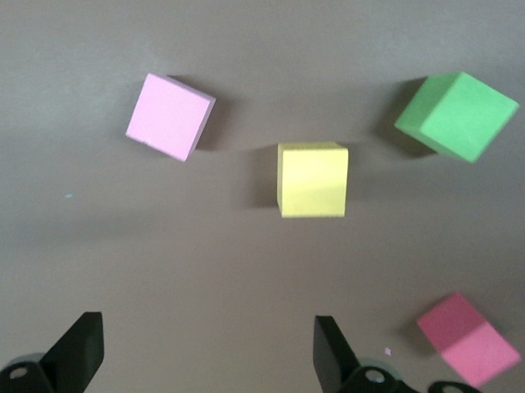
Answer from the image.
If the robot clears objects from right to left in the image, which does it pick first, the yellow block at <312, 167> or the pink block at <171, 112>?

the yellow block

Suppose the planner flips the frame vertically. Which side, right or left, holds the pink block at <171, 112>?

left

